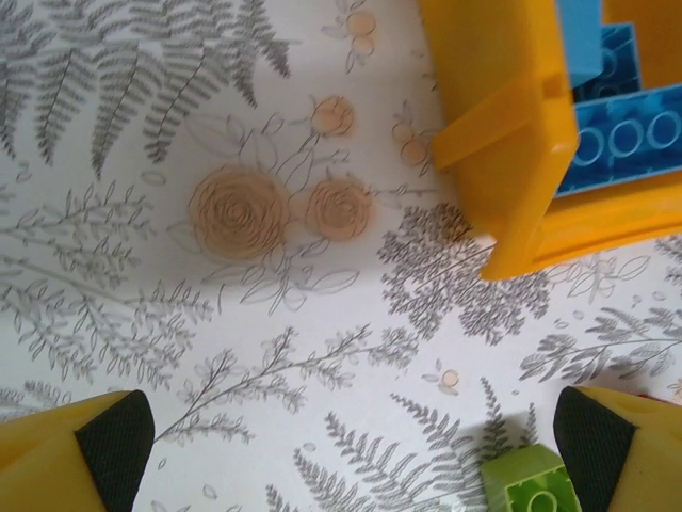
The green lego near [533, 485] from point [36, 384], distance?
approximately 20.0 cm
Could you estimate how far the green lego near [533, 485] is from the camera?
approximately 17.0 cm
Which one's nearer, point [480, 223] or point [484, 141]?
point [484, 141]
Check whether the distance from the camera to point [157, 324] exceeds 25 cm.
no
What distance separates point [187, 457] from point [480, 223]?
approximately 15.3 cm
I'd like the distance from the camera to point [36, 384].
approximately 15.5 cm
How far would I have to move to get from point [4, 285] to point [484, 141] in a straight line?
approximately 18.2 cm
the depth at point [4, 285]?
approximately 15.3 cm
